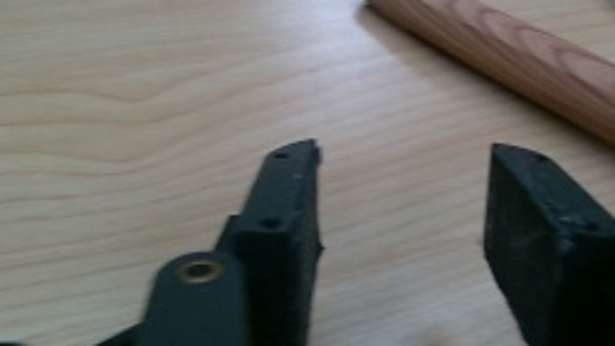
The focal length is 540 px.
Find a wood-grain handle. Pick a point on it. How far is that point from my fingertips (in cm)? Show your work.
Where the fingertips would meet: pixel (398, 187), depth: about 11.2 cm
Wood-grain handle: pixel (591, 92), depth: about 15.1 cm
Forward = object depth - fingertip depth = 15.1 - 11.2 = 3.9 cm
Right of the fingertips: about 5.8 cm
Down from the fingertips: about -2.6 cm
Distance = sqrt(forward^2 + right^2 + down^2) = sqrt(3.9^2 + 5.8^2 + (-2.6)^2) = 7.5 cm
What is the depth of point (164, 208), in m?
0.142
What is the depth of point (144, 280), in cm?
12.9
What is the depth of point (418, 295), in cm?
12.8
